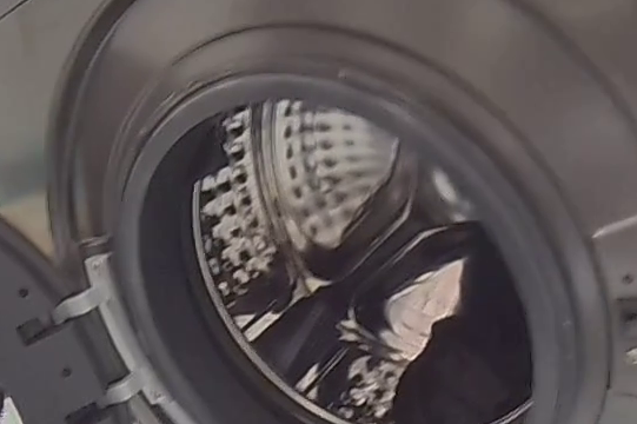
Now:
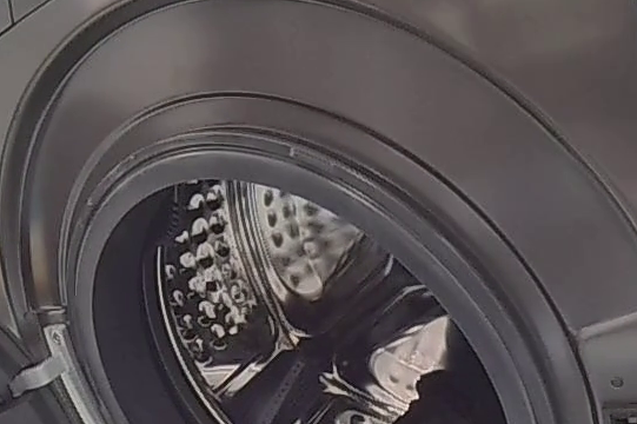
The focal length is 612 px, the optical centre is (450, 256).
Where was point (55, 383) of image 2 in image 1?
[95, 312]
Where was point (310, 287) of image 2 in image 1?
[328, 237]
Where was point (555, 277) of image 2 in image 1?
[574, 183]
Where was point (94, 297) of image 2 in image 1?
[140, 224]
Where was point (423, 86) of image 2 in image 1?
[461, 12]
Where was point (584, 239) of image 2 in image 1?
[601, 147]
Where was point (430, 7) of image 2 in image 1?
out of view
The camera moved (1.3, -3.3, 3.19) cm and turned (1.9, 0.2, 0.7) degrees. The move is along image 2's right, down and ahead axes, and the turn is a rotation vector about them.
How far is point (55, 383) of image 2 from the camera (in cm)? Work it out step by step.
In image 1: (95, 312)
Lens distortion: too large to triangulate
Depth ≈ 39.4 cm
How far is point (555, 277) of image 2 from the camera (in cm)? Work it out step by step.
In image 1: (574, 183)
Lens distortion: small
Without the rotation = (574, 183) rotated by (-1.9, -0.2, -0.7) degrees = (571, 202)
Shift in y = 202 − 277 = -75 px
Pixels from centre = 202 − 256 = -54 px
Depth = (focal length × move down − pixels from centre × move ahead) ÷ shift = (612 × (-3.3) − (-54) × 3.19) ÷ (-75) = (-2019.6 − (-172.26)) ÷ (-75) = -1847.34 ÷ (-75) = 24.6 cm
